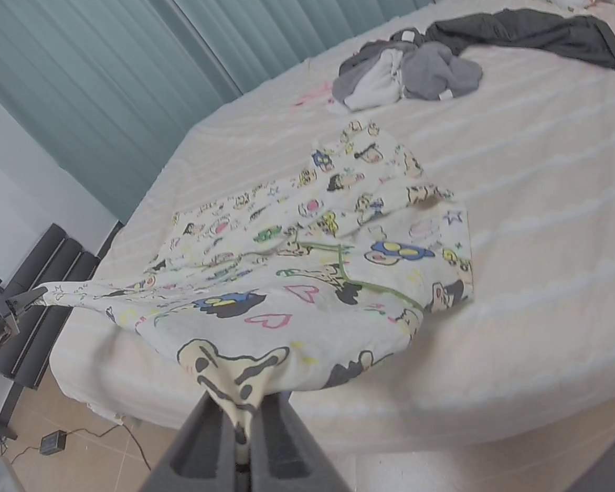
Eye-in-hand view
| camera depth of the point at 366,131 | 19 inches |
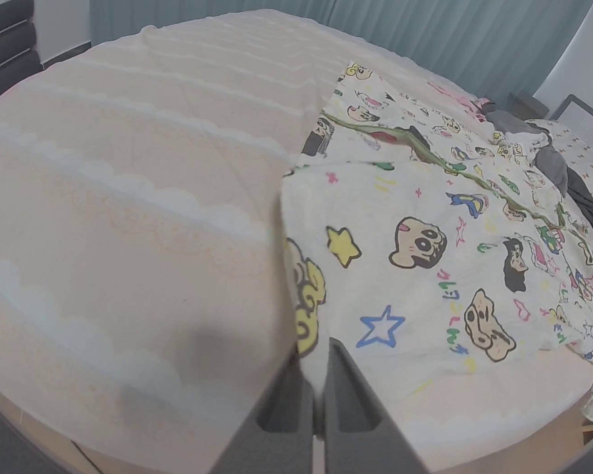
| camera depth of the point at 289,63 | 13 inches |
